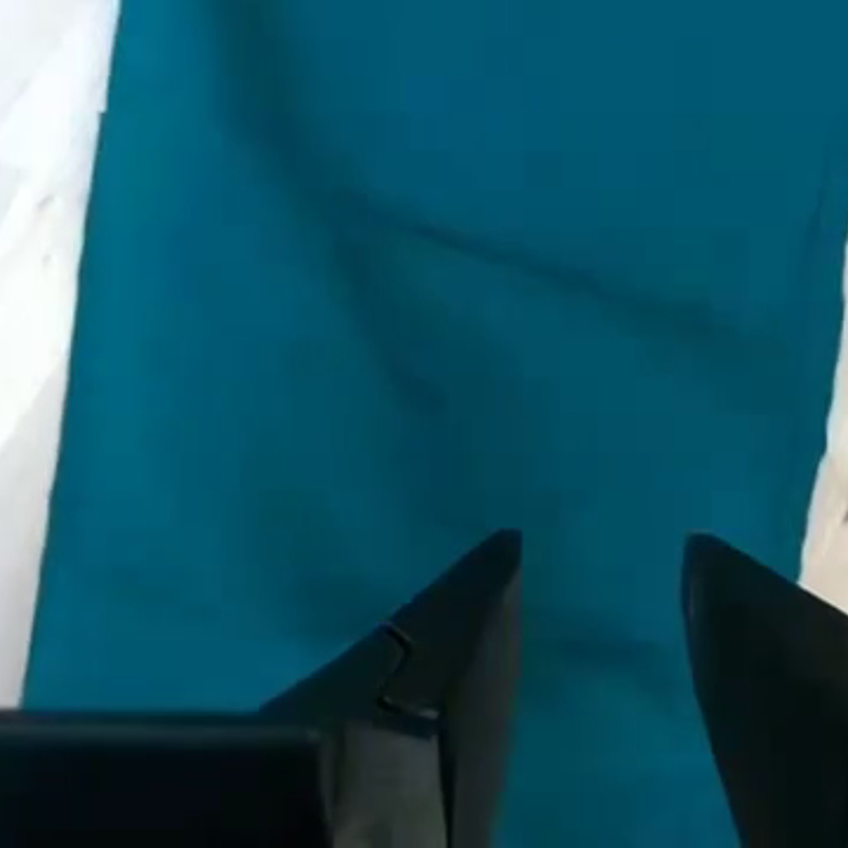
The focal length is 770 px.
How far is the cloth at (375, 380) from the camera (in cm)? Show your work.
Real size ~ 23.3 cm
Edge pixels: (77, 340), (824, 440)
Apparent size = sqrt((824 - 77)**2 + (440 - 340)**2) = 754 px
Depth = focal length * real size / apparent size = 770 * 23.3 / 754 = 23.8 cm
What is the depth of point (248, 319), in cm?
22.1
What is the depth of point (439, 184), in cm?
23.1
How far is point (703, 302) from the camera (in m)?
0.247
